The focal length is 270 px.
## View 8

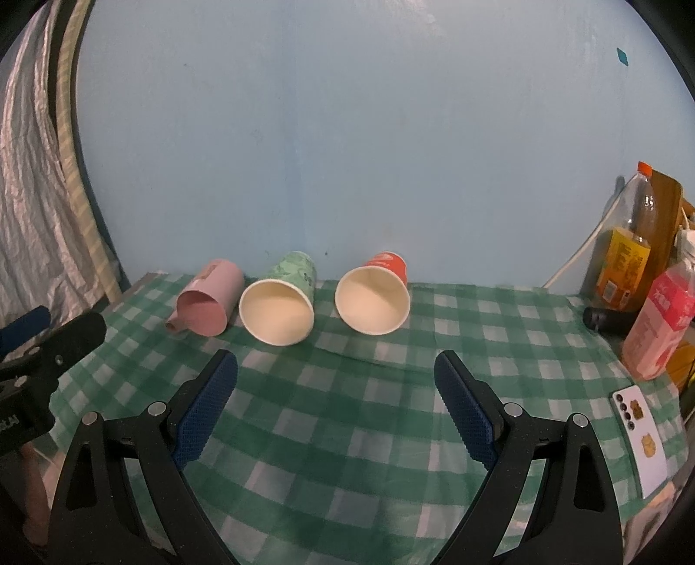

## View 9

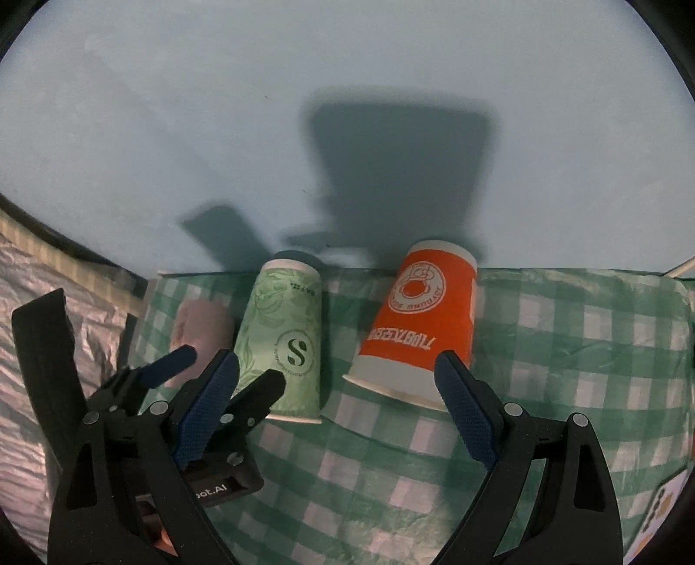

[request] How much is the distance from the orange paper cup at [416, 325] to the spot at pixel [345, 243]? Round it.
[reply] 4 in
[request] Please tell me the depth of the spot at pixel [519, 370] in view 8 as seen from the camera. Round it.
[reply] 10 in
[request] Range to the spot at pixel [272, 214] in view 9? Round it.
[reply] 8 in
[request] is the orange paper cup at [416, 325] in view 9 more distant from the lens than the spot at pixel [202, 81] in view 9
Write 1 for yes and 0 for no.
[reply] 1
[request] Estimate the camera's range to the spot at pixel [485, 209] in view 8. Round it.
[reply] 13 in
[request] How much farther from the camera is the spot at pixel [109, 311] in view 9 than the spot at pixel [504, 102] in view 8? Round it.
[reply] 9 in
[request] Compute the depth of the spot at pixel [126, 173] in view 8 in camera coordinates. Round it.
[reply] 15 in
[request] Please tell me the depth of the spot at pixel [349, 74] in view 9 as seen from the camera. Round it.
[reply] 3 in
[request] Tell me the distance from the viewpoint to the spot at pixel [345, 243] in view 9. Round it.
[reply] 9 in
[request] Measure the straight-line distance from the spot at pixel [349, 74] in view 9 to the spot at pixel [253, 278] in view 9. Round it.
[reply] 10 in
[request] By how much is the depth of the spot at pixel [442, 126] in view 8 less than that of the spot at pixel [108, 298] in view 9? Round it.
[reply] 6 in
